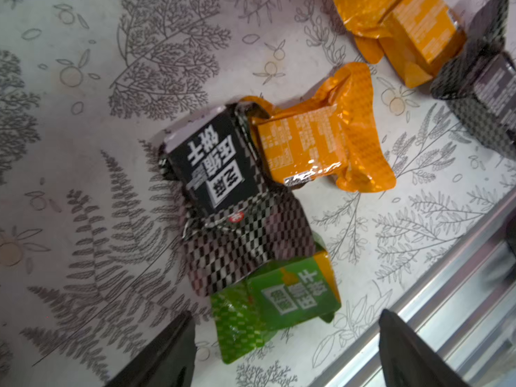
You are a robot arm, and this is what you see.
For alignment with the orange cookie at (319, 141), is a left correction of the hand required?
No
How far should the end effector advance along its axis to be level with the aluminium rail at (469, 295)? (in cm)
4.3 cm
Check which is nearer my gripper tips — the black cookie at (219, 167) or the green cookie at (276, 302).
The green cookie
Checking alignment with the aluminium rail at (469, 295): does the arm go left or right?
Right
The orange cookie at (319, 141): how far above or below the gripper axis, as the wrist camera sees it? (in cm)
5.6 cm up
